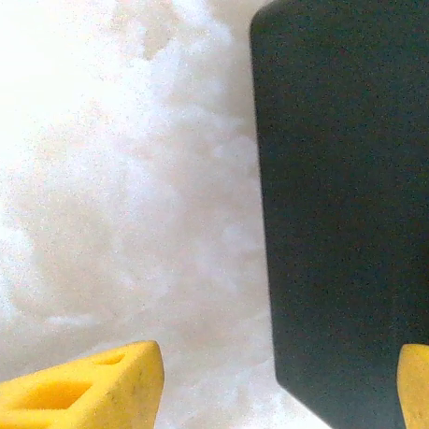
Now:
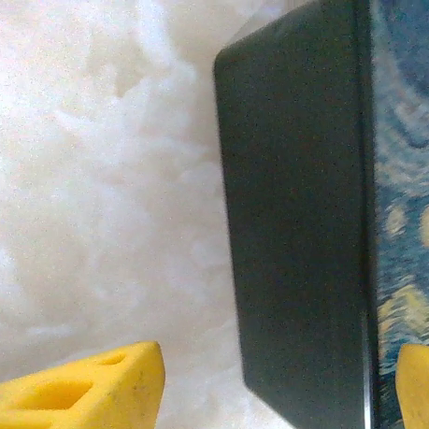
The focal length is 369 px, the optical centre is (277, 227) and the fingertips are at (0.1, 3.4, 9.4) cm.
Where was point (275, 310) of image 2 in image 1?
[317, 302]
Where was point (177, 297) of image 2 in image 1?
[207, 285]
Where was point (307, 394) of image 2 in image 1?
[348, 392]
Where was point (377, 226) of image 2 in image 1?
out of view
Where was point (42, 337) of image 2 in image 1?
[63, 327]
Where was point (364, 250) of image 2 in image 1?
out of view
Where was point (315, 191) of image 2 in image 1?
[376, 164]
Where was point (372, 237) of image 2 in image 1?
out of view
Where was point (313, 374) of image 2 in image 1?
[356, 370]
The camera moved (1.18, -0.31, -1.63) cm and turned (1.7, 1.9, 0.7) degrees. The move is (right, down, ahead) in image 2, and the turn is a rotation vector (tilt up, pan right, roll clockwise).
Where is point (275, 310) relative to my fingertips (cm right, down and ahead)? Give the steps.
In image 1: (317, 302)
Lens distortion: small
Without the rotation = (317, 302) rotated by (-1.7, -1.9, -0.7) degrees = (306, 313)
Disparity in x = 306 - 275 = 31 px
Pixels from centre = 306 - 277 = 29 px
Depth = (focal length * move right - pixels from centre * move ahead) / disparity = (369 * 1.18 - 29 * (-1.63)) / 31 = (435.42 - (-47.27)) / 31 = 482.69 / 31 = 15.6 cm
Right of the camera = (x - centre x) * depth / focal length = (275 - 277) * 15.6 / 369 = -0.1 cm
Down from the camera = (y - centre y) * depth / focal length = (310 - 227) * 15.6 / 369 = 3.5 cm
From the fingertips = (right, down, depth) - fingertips = (-0.1, 3.5, 15.6) - (0.1, 3.4, 9.4) = (-0.2, 0.1, 6.2) cm
Between the fingers? no
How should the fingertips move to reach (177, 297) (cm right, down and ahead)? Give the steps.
In image 1: (207, 285)
Lens distortion: small
Without the rotation = (207, 285) rotated by (-1.7, -1.9, -0.7) degrees = (195, 298)
Disparity in x = 195 - 177 = 18 px
Pixels from centre = 195 - 277 = -82 px
Depth = (focal length * move right - pixels from centre * move ahead) / disparity = (369 * 1.18 - (-82) * (-1.63)) / 18 = (435.42 - 133.66) / 18 = 301.76 / 18 = 16.8 cm
Right of the camera = (x - centre x) * depth / focal length = (177 - 277) * 16.8 / 369 = -4.6 cm
Down from the camera = (y - centre y) * depth / focal length = (297 - 227) * 16.8 / 369 = 3.2 cm
From the fingertips = (right, down, depth) - fingertips = (-4.6, 3.2, 16.8) - (0.1, 3.4, 9.4) = (-4.7, -0.2, 7.4) cm
Between the fingers? no
